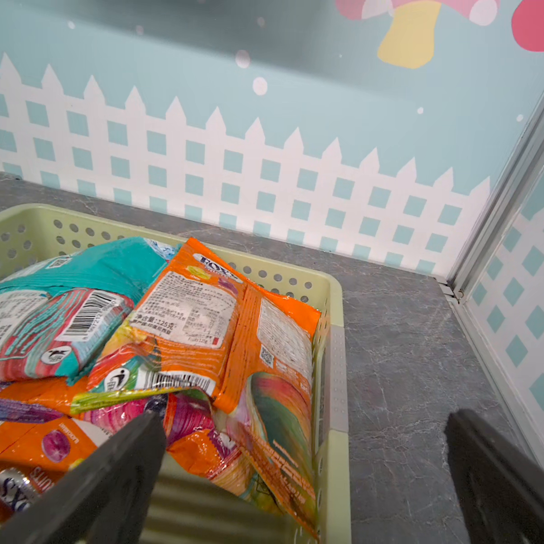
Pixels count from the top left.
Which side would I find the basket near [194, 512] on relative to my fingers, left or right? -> Relative to the end effector, the basket near [194, 512] falls on the left.
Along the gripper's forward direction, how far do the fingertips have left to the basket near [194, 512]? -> The remaining forward travel before the fingers are even with the basket near [194, 512] is 4.1 centimetres.
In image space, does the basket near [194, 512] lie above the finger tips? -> No.
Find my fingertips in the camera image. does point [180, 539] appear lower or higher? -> In the camera image, point [180, 539] appears lower than the fingertips.
